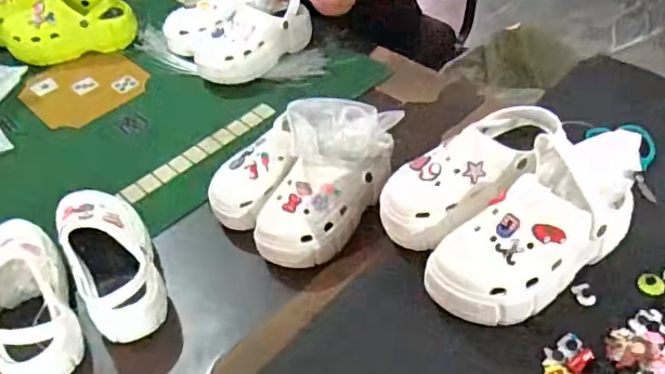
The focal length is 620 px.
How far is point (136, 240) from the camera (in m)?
0.793
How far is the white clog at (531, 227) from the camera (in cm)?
67.8
